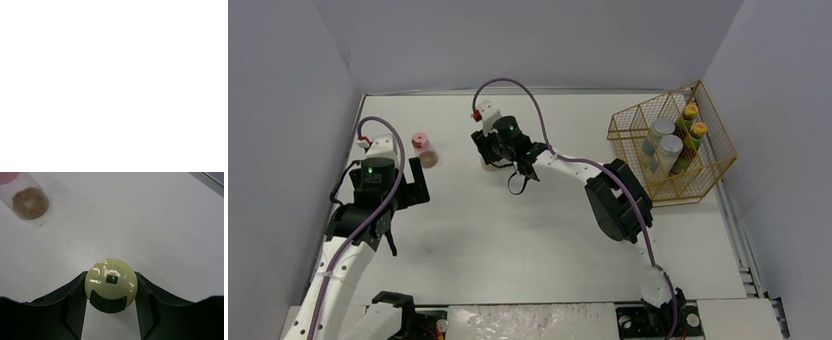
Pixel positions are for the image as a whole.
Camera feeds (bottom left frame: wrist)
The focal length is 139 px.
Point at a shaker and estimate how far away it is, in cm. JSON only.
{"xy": [110, 277], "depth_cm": 11.9}
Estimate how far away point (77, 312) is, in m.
0.102
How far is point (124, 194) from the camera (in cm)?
26.2
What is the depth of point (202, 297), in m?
0.225
